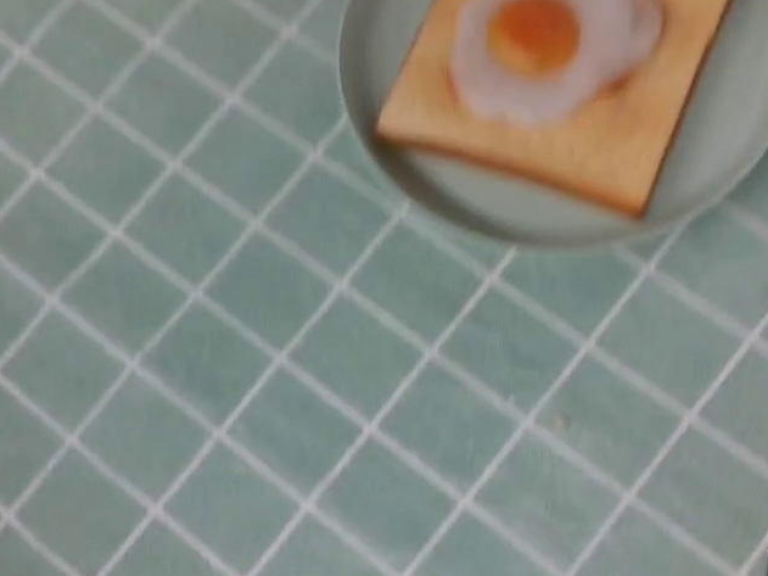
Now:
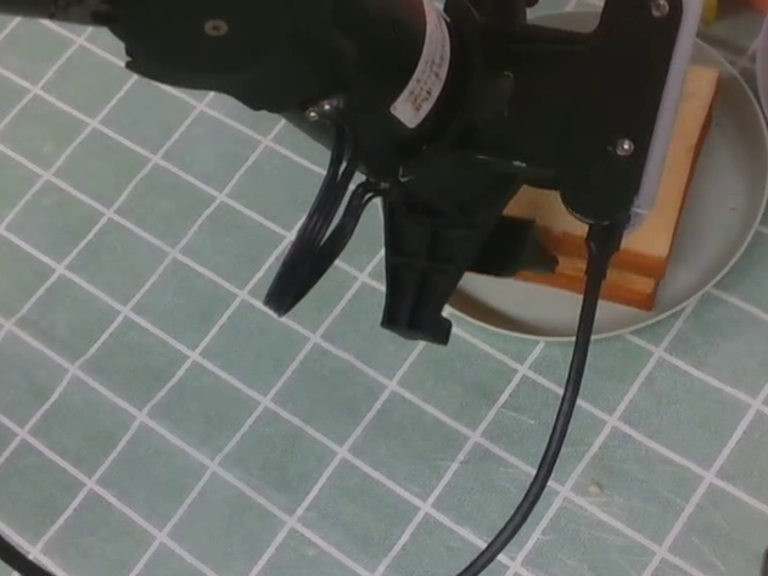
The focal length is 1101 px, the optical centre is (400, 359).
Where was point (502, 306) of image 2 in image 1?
[472, 203]
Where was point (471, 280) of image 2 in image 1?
[440, 172]
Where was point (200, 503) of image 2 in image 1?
[116, 405]
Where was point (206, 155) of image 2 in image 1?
out of view
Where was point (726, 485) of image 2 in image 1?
[707, 427]
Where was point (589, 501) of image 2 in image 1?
[554, 434]
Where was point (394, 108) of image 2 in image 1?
moved
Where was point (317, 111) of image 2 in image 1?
moved
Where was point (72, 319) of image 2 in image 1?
out of view
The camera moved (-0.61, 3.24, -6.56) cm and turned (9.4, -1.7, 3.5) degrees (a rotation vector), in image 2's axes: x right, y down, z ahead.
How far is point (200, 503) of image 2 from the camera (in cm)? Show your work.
Match in image 1: (116, 405)
Lens distortion: small
Without the rotation = (116, 405) rotated by (-9.4, 1.7, -3.5) degrees = (154, 604)
Disparity in y = 604 − 503 = 101 px
Pixels from centre = 604 − 359 = 245 px
Depth = (focal length × move down − pixels from centre × move ahead) ÷ disparity = (1101 × 3.24 − 245 × (-6.56)) ÷ 101 = (3567.24 − (-1607.2)) ÷ 101 = 5174.44 ÷ 101 = 51.2 cm
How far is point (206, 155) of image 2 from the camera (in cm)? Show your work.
Match in image 1: out of view, so can't triangulate
Depth by eye ≈ 60.0 cm
